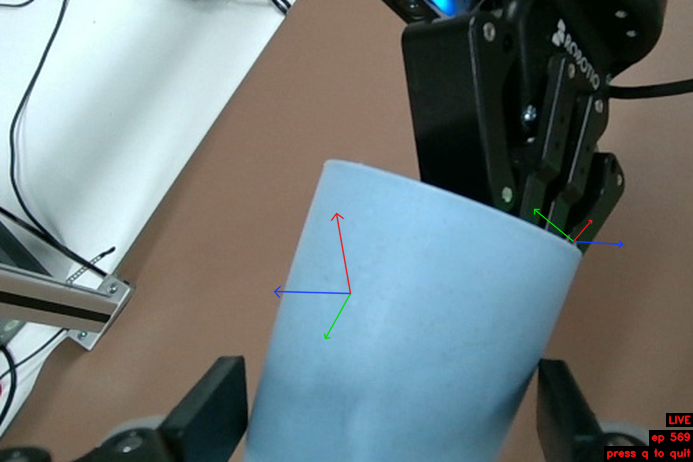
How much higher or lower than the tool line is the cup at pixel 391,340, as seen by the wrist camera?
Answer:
3.1 centimeters up.
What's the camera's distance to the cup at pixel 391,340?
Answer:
It's roughly 12.4 centimeters from the lens.
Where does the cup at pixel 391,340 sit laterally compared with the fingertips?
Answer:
For the cup at pixel 391,340: 0.3 centimeters right.
